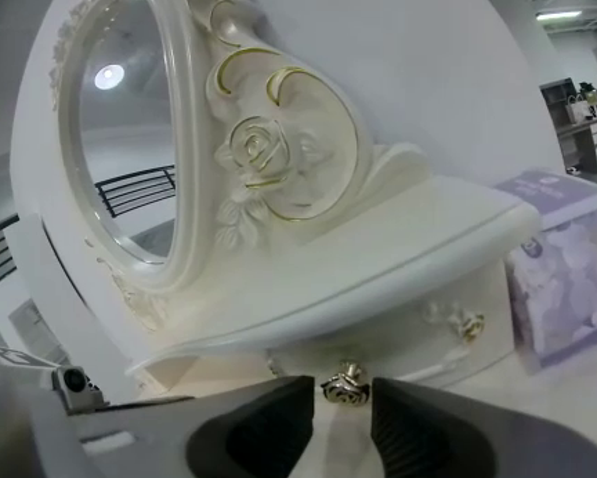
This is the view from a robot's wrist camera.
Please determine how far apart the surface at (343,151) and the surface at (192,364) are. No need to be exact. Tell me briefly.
About 490 millimeters, straight-line.

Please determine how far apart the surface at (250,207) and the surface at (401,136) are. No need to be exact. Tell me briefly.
About 165 millimeters, straight-line.

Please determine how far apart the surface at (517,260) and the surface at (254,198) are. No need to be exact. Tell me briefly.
About 219 millimeters, straight-line.

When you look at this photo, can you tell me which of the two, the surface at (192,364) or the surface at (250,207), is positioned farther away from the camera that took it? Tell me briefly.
Looks like the surface at (192,364).

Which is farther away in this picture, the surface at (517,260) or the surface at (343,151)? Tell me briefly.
The surface at (343,151), it's more distant.

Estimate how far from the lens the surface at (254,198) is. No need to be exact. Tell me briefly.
Somewhere near 222 millimeters.

